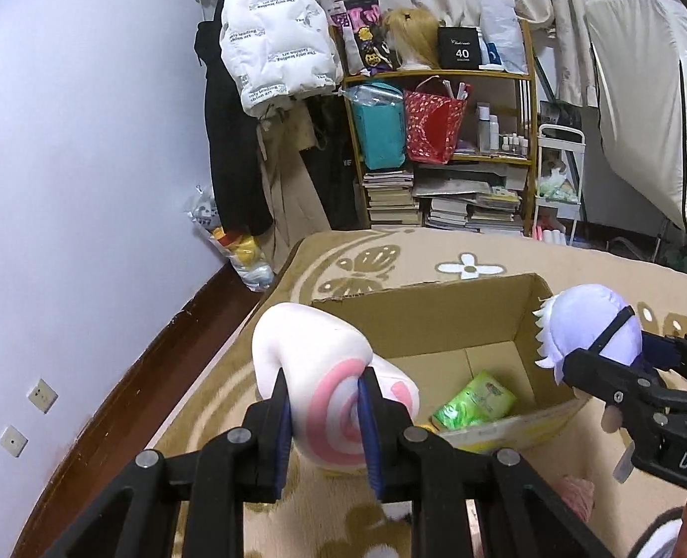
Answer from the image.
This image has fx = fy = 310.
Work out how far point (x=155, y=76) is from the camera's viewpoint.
803 millimeters.
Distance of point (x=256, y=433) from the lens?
77 millimeters.
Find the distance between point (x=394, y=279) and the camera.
486 millimeters.
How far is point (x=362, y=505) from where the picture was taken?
226 millimeters.
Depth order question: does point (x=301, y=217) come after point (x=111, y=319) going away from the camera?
Yes.
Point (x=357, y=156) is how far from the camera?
1103 millimeters.
